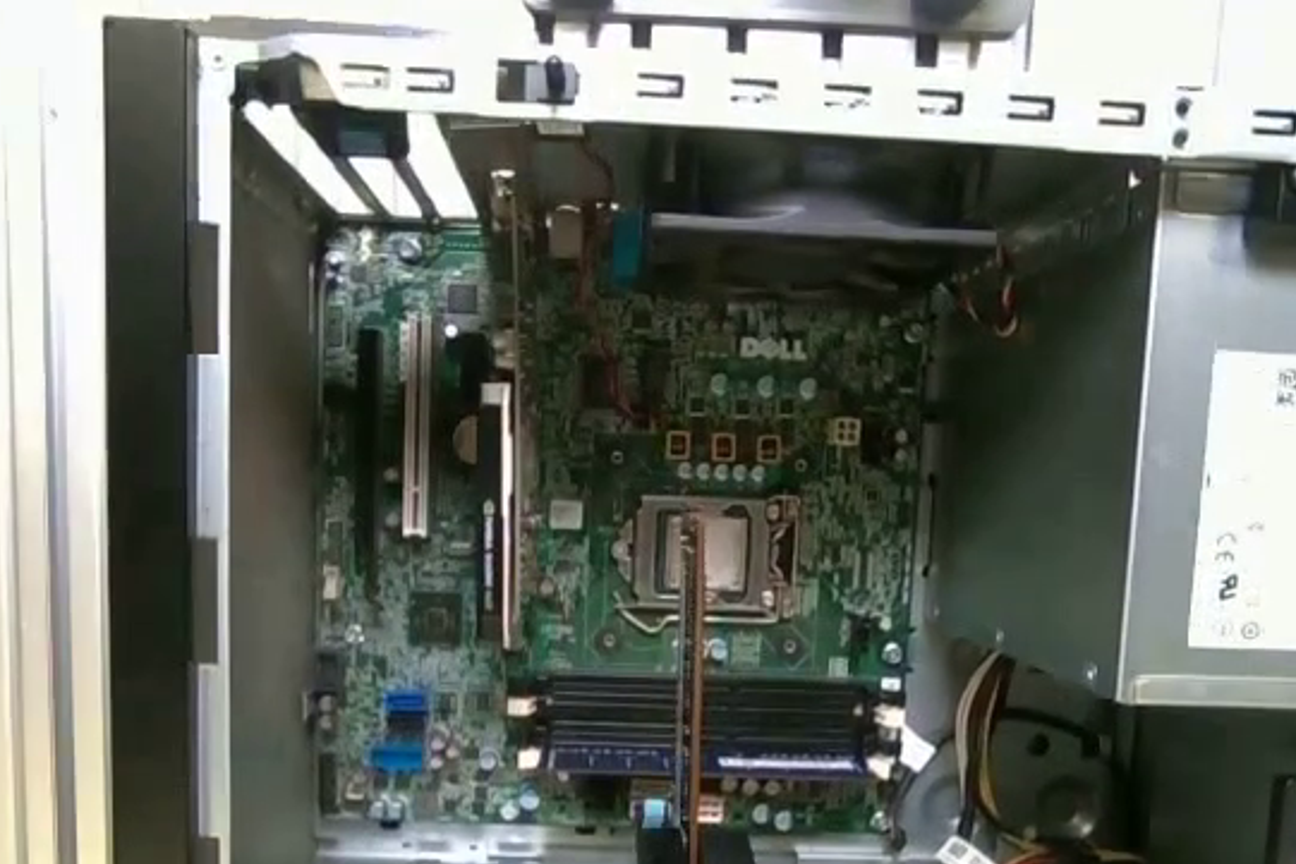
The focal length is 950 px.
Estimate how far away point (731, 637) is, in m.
0.39
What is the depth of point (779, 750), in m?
0.38
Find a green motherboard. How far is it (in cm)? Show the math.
Position in the image: (765, 420)
Opposite edges: (322, 523), (914, 540)
Apparent size = sqrt((914 - 322)^2 + (540 - 523)^2) = 592 px
True size ≈ 24.3 cm
Depth = focal length * true size / apparent size = 950 * 24.3 / 592 = 39.0 cm
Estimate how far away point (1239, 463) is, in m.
0.25
